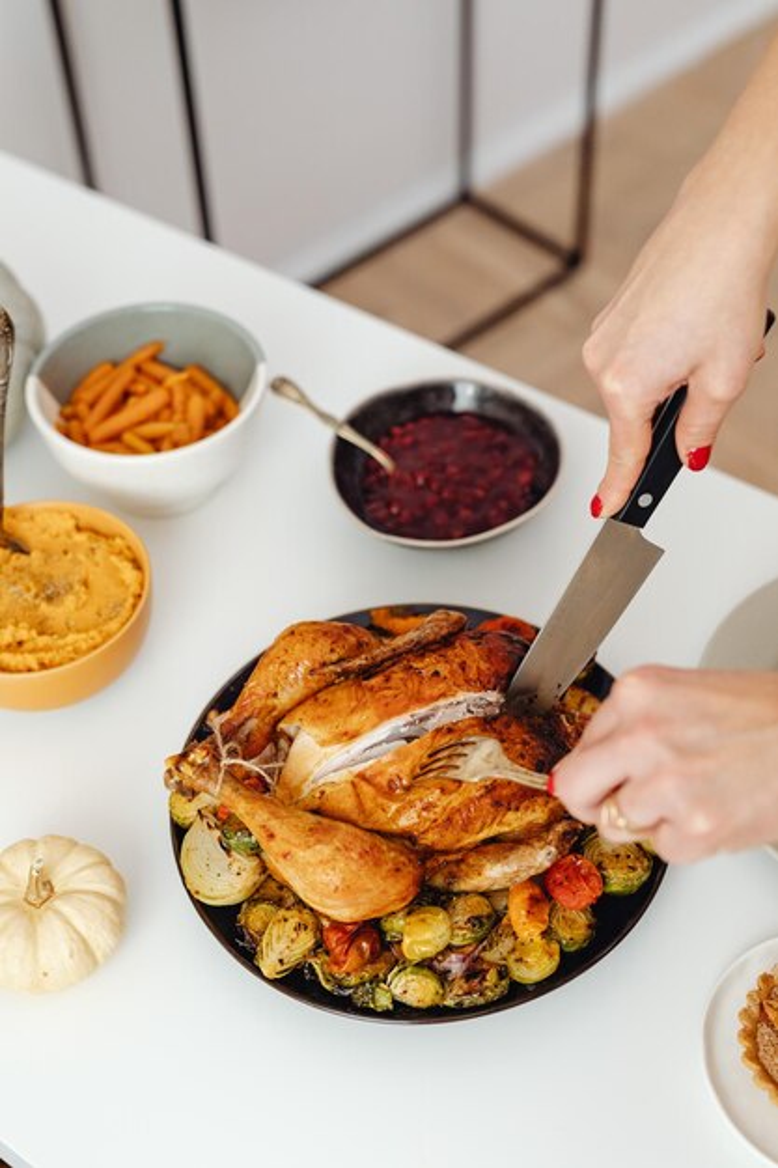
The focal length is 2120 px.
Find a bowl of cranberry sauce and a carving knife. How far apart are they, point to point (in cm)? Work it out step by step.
Bowl of cranberry sauce: at (446, 463), depth ≈ 148.7 cm
Carving knife: at (603, 577), depth ≈ 126.9 cm
Gap across the image ≈ 11.9 cm
Depth gap = 148.7 − 126.9 = 21.8 cm
Distance = √(gap across the image² + depth gap²) = √(11.9² + 21.8²) = 24.8 cm
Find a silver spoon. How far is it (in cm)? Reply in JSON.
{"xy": [331, 422], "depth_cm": 150.1}
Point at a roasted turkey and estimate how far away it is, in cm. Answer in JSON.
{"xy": [387, 764], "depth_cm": 123.5}
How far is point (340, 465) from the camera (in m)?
1.50
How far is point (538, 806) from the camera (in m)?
1.24
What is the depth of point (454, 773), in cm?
123.5
